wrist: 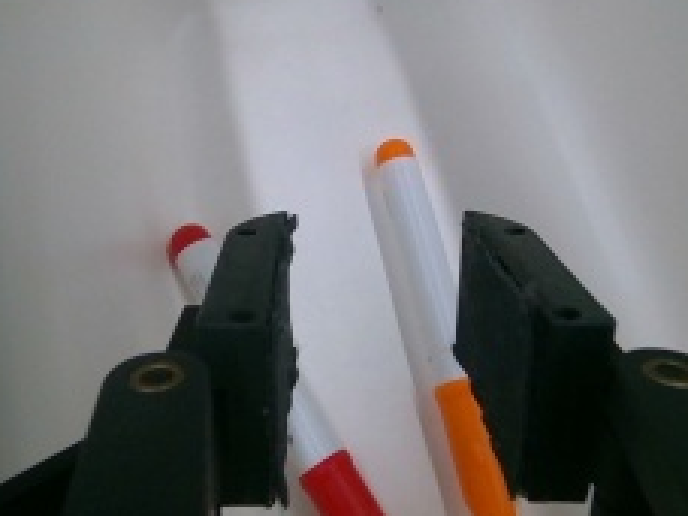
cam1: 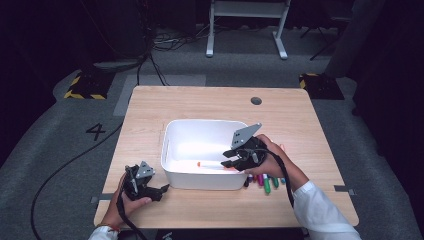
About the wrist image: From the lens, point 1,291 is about 0.09 metres away.
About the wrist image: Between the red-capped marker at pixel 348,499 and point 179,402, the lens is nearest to point 179,402.
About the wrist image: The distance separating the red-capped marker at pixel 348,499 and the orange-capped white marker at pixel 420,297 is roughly 0.07 metres.
